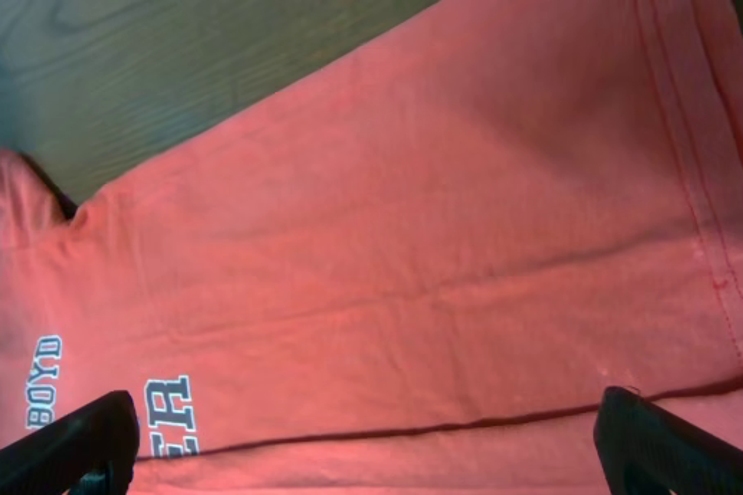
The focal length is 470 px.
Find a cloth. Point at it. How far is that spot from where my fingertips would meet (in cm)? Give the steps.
Where the fingertips would meet: pixel (362, 428), depth: about 9.5 cm
Cloth: pixel (487, 230), depth: about 22.3 cm
Ahead = object depth - fingertip depth = 22.3 - 9.5 = 12.8 cm
Right of the fingertips: about 6.0 cm
Down from the fingertips: about -4.7 cm
Straight-line distance = sqrt(ahead^2 + right^2 + down^2) = sqrt(12.8^2 + 6.0^2 + (-4.7)^2) = 14.9 cm
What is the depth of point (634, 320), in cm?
19.2
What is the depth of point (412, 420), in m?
0.240
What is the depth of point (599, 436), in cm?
9.4
